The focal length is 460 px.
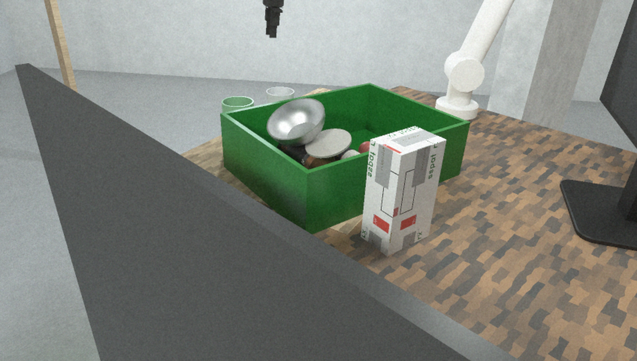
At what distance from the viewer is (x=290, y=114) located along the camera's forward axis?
91.6cm

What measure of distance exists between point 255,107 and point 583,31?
1770 mm

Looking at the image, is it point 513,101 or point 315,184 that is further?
point 513,101

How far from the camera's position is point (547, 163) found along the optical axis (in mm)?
1034

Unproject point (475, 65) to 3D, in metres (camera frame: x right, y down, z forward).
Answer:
(0.405, -0.296, 1.178)

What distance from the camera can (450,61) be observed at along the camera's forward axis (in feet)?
4.04

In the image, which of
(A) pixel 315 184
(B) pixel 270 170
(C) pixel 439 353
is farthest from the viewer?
(B) pixel 270 170

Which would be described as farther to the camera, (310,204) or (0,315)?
(0,315)

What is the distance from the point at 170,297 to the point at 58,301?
4.687 ft

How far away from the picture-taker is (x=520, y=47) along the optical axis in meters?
1.75

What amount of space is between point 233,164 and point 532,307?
58.9 centimetres

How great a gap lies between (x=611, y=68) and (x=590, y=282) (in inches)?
21.71

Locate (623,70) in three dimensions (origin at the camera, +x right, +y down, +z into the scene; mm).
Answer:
(619, -224, 926)

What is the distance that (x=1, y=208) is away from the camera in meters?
2.23

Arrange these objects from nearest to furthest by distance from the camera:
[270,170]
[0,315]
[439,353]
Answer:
[439,353], [270,170], [0,315]

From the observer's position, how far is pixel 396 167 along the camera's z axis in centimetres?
64.6

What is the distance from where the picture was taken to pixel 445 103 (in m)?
1.26

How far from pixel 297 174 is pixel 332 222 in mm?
115

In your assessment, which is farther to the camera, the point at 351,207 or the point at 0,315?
the point at 0,315

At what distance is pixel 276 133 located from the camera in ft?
2.93

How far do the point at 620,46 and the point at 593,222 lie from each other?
41.8 centimetres

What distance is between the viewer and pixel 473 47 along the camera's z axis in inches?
46.16

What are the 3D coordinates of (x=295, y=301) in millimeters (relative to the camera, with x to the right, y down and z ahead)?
(-18, 95, 358)
